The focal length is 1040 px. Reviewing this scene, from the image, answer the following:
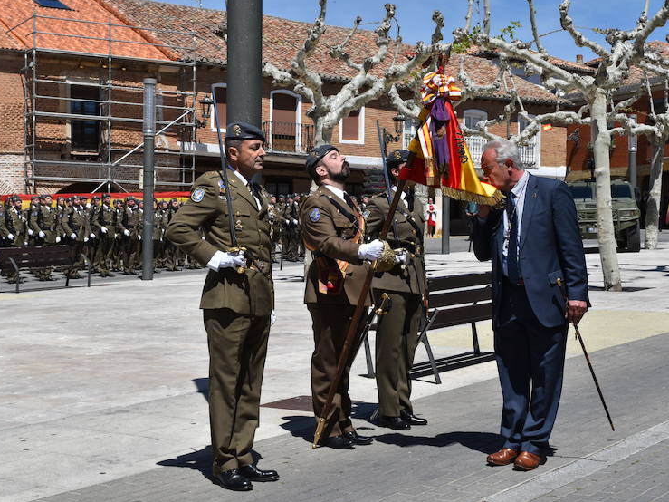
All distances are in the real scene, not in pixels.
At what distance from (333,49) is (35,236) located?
25.6 feet

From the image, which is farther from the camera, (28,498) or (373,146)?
(373,146)

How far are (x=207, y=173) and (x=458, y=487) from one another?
7.38 feet

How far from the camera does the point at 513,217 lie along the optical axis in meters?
6.12

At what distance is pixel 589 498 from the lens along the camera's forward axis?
5.25 m

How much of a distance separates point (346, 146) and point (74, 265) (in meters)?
22.2

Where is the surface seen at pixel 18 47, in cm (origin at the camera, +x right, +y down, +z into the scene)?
(-1020, -656, 3359)

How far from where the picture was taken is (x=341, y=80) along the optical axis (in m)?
41.0

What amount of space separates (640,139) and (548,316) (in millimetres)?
48573

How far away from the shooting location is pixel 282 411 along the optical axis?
7685 mm

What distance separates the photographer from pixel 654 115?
31911mm

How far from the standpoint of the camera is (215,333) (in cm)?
577

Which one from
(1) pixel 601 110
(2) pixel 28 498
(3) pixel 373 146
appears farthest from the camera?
(3) pixel 373 146

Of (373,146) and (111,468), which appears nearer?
(111,468)

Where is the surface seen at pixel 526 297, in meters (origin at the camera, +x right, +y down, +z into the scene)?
(1.11, 0.27, 5.98)

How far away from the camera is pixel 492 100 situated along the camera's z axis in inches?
1879

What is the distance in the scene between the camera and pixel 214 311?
18.9 feet

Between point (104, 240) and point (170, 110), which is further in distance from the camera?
point (170, 110)

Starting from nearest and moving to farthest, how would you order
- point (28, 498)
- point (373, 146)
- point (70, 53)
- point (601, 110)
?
point (28, 498), point (601, 110), point (70, 53), point (373, 146)

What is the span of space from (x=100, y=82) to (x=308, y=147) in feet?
27.7

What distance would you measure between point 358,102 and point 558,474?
14.4m

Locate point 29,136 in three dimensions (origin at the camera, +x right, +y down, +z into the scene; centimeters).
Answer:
(-996, -374, 3397)

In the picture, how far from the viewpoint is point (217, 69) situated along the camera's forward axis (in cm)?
3836
